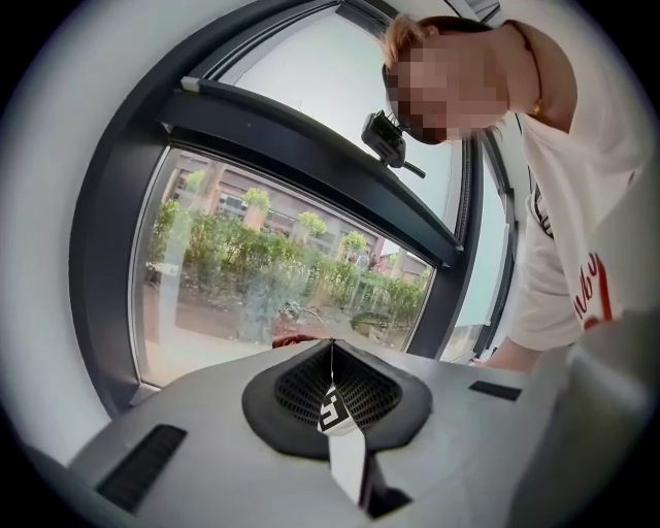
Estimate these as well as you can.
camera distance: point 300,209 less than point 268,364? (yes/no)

No

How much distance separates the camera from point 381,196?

Approximately 30.0 cm

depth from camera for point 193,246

Approximately 25.6 cm

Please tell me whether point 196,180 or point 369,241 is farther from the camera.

Point 369,241

